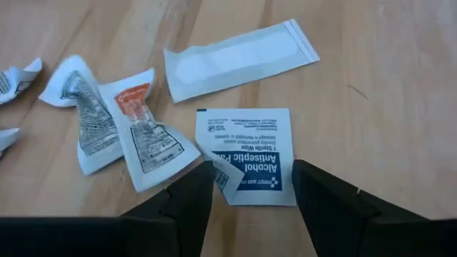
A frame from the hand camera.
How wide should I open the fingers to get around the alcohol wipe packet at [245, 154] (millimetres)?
42

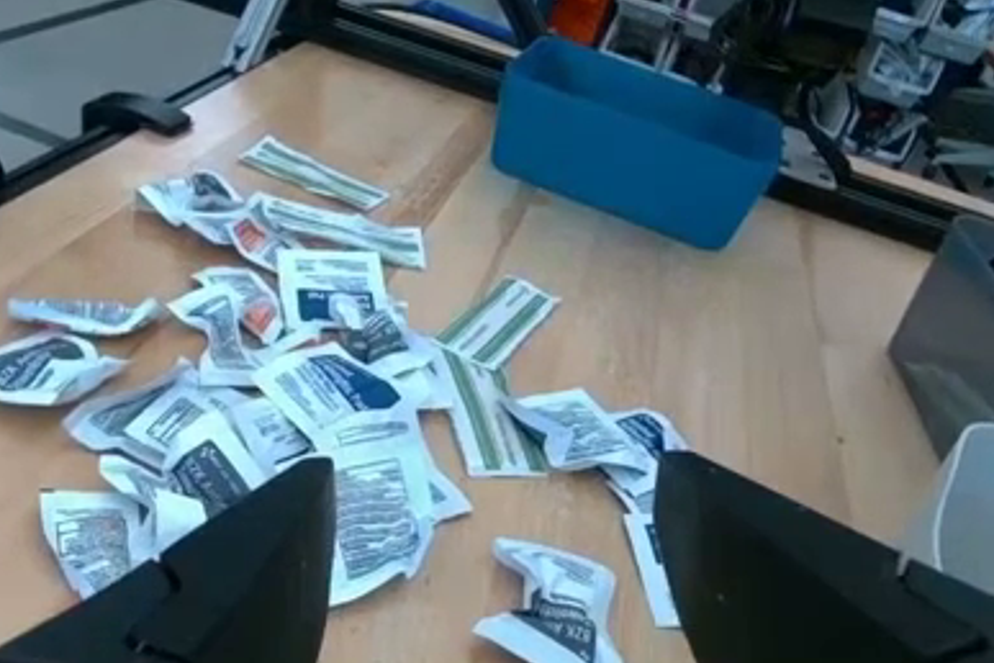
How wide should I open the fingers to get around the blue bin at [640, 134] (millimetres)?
178

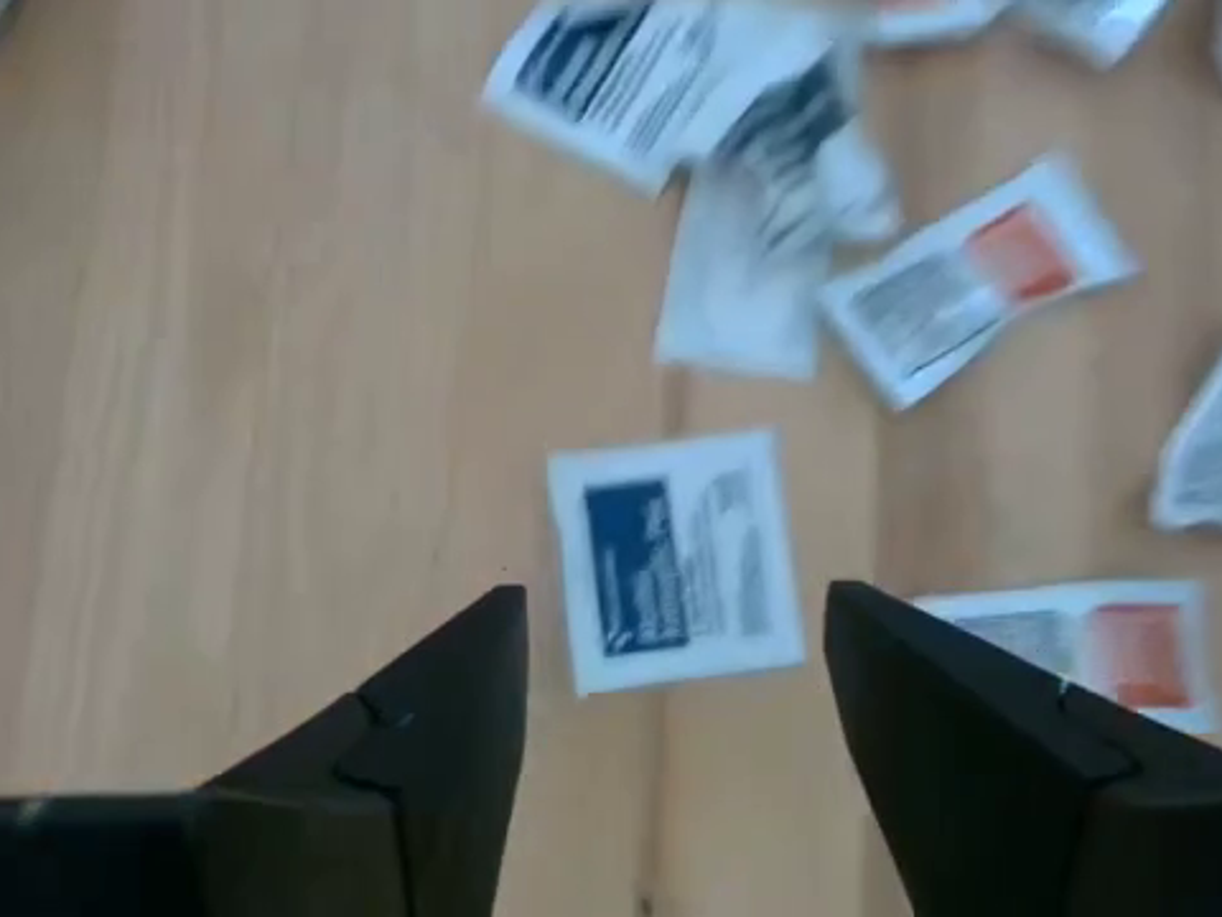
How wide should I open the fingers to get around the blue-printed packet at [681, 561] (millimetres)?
50

